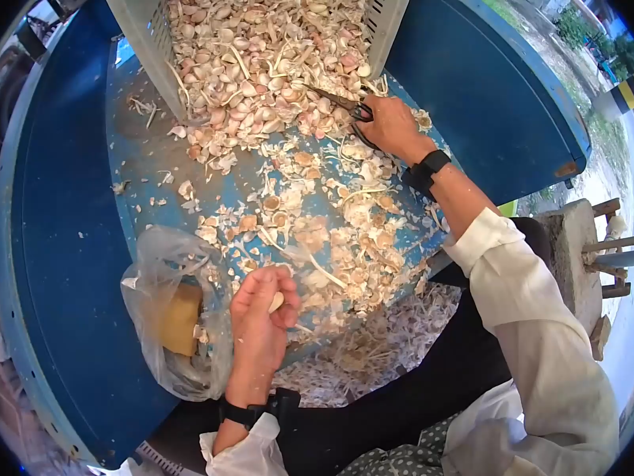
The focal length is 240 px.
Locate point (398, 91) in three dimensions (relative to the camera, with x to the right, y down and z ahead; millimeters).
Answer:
(163, -294, 405)

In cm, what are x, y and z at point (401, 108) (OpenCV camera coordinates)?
(12.0, -18.4, 29.7)

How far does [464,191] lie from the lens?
0.251 m

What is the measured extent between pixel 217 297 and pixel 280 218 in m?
0.148

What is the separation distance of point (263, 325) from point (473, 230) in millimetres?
241

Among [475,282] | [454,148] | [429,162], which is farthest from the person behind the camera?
[454,148]

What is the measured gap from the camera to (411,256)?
355 mm

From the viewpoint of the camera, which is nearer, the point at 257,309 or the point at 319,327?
the point at 257,309

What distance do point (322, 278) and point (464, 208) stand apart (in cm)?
20.7

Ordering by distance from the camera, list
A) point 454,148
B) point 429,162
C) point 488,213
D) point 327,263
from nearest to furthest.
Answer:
point 488,213, point 429,162, point 327,263, point 454,148

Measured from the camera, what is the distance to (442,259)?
0.356m

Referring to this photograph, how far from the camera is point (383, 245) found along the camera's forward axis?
0.350 meters

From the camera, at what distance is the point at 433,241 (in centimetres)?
36.1

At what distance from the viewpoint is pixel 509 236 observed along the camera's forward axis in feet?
0.683

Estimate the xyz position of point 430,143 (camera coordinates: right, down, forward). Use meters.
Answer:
(0.153, -0.127, 0.286)

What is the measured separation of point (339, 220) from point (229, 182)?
0.181 metres

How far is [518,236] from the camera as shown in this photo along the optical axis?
0.678 ft

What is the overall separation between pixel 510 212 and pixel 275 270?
0.765 m

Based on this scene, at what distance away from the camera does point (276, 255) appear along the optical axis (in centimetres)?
34.5

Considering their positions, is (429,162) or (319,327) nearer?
(429,162)

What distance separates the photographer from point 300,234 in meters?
0.347

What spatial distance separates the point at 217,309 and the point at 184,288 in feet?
0.193

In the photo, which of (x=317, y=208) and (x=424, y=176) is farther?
(x=317, y=208)
